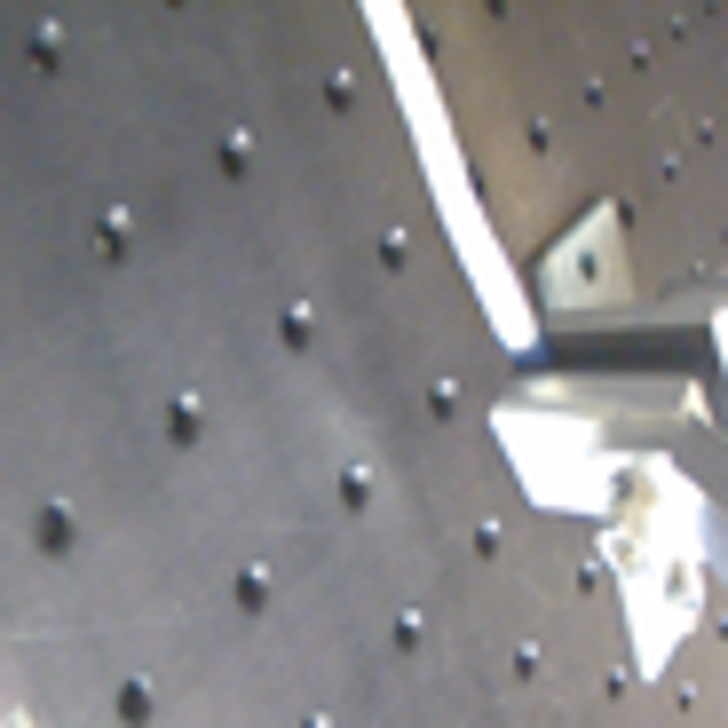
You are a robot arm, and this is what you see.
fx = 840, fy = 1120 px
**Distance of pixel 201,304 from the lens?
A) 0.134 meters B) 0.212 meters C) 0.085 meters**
A)

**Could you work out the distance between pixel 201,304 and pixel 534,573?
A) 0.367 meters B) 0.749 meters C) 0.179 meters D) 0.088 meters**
D)

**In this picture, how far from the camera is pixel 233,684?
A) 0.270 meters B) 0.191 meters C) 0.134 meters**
C)

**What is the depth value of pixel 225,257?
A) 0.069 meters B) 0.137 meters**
B)

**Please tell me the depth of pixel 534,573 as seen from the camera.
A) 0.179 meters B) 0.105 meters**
A)

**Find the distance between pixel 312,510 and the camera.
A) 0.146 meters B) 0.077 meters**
A)

